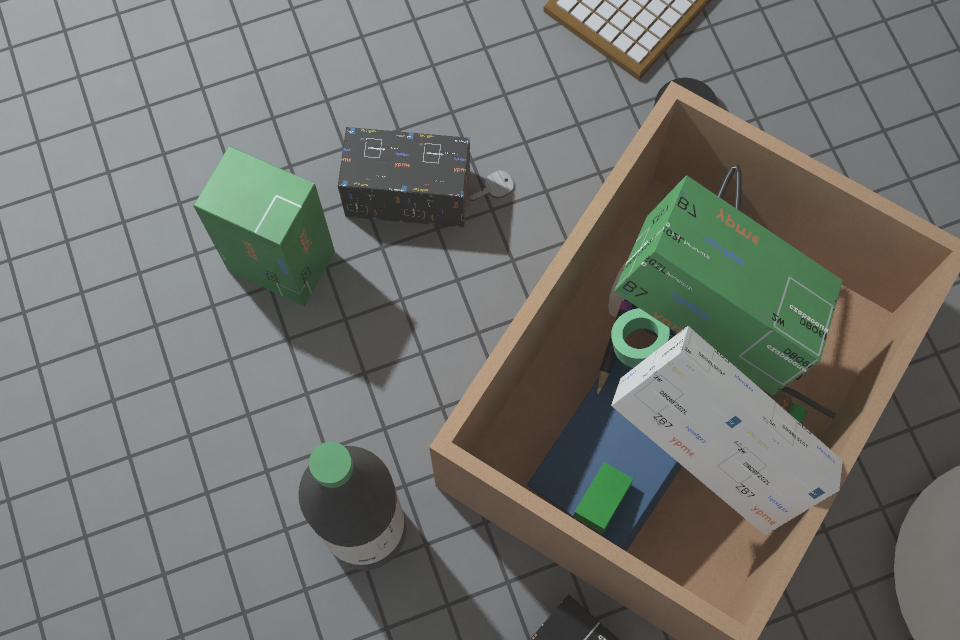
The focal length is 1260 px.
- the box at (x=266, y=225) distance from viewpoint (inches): 43.2
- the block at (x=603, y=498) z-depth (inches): 43.2
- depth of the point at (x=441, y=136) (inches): 48.1
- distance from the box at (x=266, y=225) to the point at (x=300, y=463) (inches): 9.5
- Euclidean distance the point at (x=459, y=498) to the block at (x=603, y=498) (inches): 5.8
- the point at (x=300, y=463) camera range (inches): 47.2
